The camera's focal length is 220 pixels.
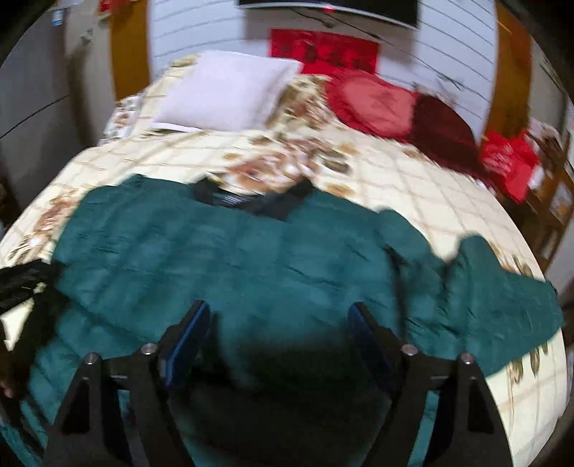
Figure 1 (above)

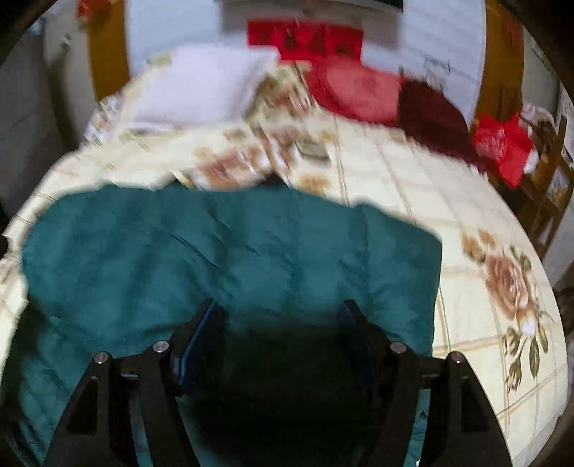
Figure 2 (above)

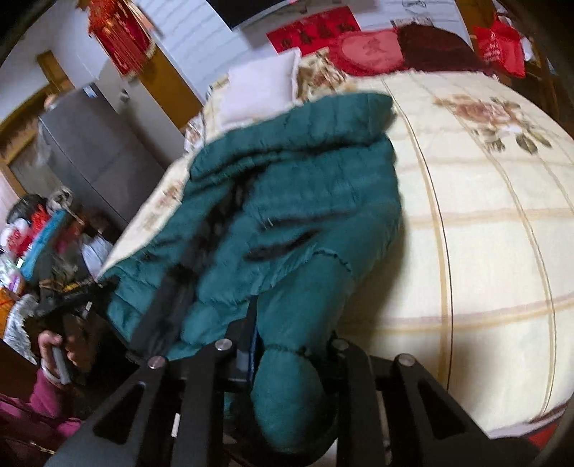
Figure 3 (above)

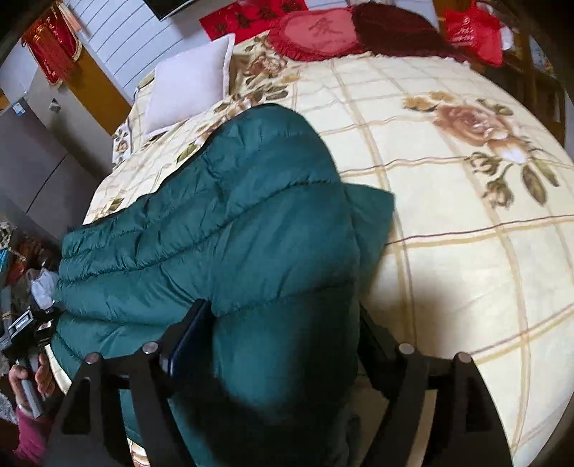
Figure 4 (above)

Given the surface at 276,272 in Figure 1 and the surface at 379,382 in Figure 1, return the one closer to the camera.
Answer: the surface at 379,382 in Figure 1
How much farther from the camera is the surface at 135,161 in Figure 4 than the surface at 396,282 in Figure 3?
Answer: 0.508 metres
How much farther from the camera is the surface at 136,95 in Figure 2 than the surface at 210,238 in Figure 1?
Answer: 0.384 metres
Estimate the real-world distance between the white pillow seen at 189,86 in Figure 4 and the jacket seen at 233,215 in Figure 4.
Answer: 0.800 metres
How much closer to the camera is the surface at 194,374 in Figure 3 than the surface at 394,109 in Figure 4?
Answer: 0.189 metres
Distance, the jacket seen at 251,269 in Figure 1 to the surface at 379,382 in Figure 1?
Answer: 0.120 metres
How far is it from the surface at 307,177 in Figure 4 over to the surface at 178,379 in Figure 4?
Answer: 0.102 metres
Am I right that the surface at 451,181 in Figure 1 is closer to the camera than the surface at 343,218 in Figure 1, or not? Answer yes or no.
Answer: no
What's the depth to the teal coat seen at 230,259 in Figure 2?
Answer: 0.148 metres
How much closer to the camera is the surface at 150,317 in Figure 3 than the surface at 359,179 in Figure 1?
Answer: 0.157 metres
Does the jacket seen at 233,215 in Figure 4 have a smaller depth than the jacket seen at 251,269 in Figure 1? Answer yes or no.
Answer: yes
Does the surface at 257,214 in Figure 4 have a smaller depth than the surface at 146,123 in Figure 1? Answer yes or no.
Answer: yes
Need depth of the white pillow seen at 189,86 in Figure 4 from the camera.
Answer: 0.596 metres
